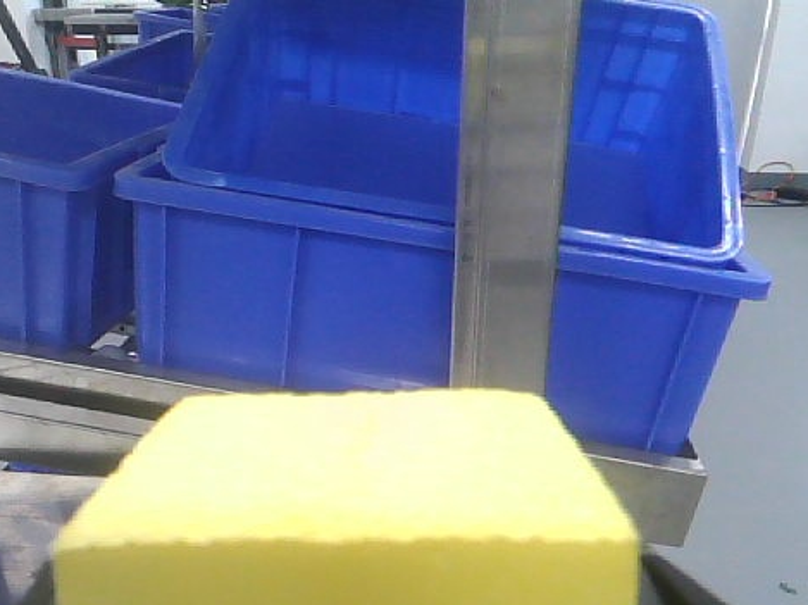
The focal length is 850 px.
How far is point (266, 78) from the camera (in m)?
0.835
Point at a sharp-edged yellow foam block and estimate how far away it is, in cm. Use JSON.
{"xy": [348, 533], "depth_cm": 7.5}
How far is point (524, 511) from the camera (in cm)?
7.8
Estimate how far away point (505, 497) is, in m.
0.081
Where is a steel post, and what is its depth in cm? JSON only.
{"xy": [509, 188], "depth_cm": 51.4}
